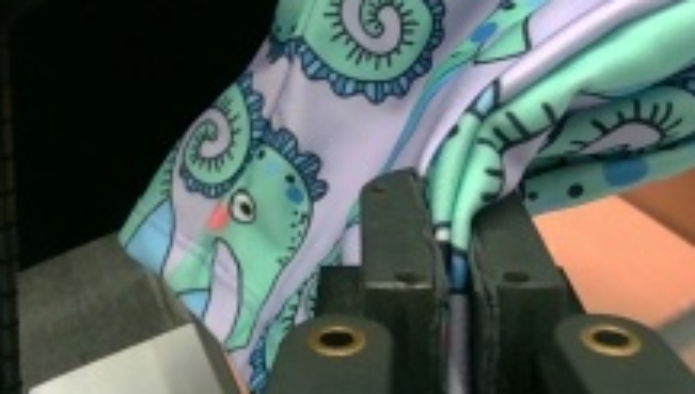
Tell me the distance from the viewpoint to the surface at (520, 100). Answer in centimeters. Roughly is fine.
About 9 centimeters from the camera.

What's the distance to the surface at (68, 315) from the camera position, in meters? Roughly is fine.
The surface at (68, 315) sits about 1.33 meters away.

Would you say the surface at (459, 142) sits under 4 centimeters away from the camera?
no

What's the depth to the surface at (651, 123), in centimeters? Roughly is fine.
It's 10 centimeters away.

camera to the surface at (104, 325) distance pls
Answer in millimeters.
Close to 1291 millimeters.

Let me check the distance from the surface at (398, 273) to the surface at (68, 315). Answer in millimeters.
They're about 1369 millimeters apart.

